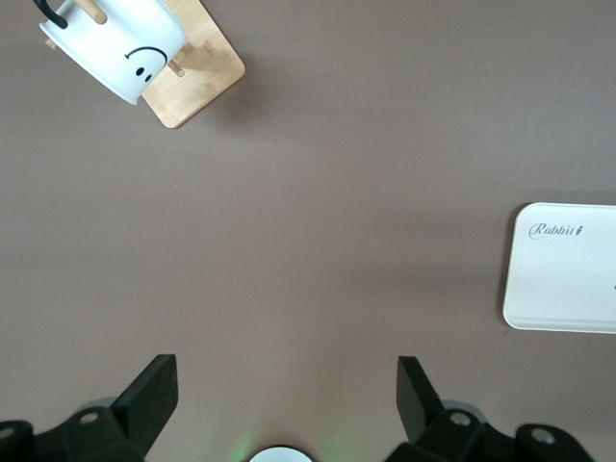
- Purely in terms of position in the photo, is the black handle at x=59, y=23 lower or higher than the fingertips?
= higher
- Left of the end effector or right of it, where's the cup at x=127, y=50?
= left
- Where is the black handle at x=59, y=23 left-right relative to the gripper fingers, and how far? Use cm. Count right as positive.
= -19.6
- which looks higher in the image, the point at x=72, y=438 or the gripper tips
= the gripper tips
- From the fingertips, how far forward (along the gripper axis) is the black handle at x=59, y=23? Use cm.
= 15.8
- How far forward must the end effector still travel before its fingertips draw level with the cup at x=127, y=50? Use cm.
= 17.6
